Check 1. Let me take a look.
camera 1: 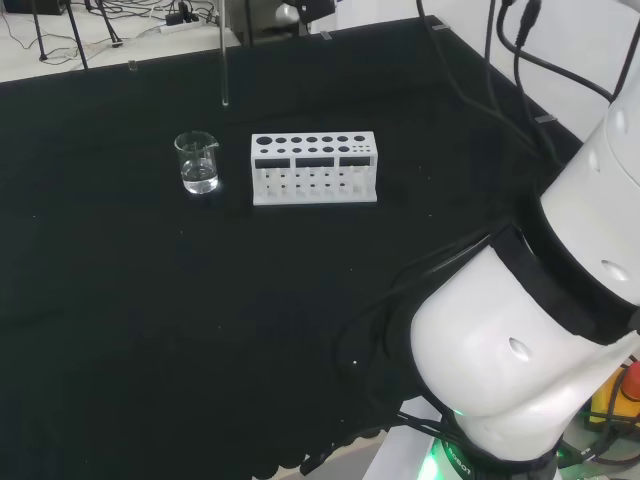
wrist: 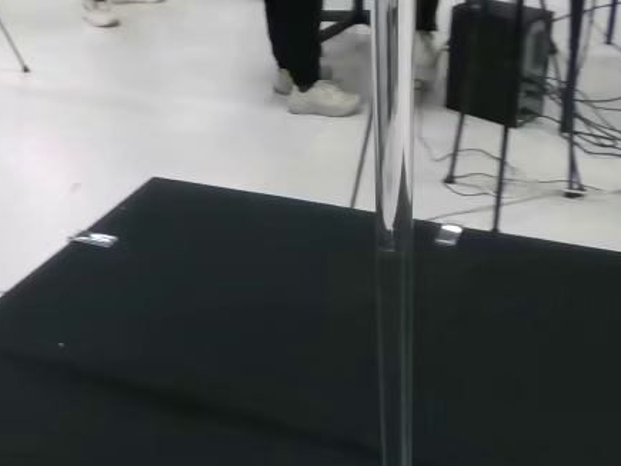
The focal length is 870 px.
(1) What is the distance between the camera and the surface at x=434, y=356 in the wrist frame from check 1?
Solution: 0.69 meters
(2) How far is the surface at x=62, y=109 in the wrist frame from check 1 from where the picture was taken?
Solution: 3.22 meters
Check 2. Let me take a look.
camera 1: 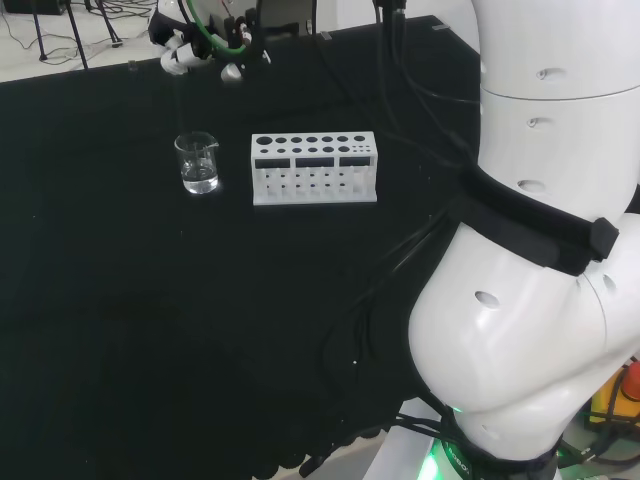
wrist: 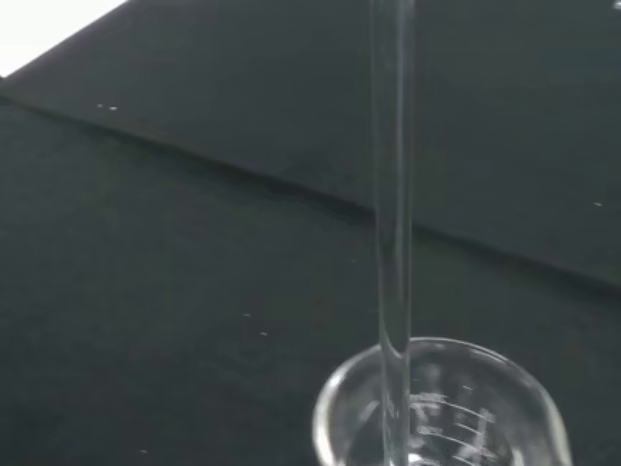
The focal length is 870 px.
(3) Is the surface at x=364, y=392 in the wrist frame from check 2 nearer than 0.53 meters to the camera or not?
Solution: yes
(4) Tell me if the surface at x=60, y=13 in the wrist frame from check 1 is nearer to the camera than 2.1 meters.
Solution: no
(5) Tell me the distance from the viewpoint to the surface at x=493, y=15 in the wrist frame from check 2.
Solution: 0.64 meters
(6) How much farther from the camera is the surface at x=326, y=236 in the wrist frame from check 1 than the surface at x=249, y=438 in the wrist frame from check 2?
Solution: 0.50 meters
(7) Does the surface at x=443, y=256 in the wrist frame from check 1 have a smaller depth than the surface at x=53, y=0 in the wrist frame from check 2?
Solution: yes
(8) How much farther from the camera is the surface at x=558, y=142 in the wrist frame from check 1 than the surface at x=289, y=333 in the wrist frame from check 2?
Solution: 2.53 meters
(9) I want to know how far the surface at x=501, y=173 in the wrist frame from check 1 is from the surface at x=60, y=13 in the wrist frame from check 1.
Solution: 2.83 meters
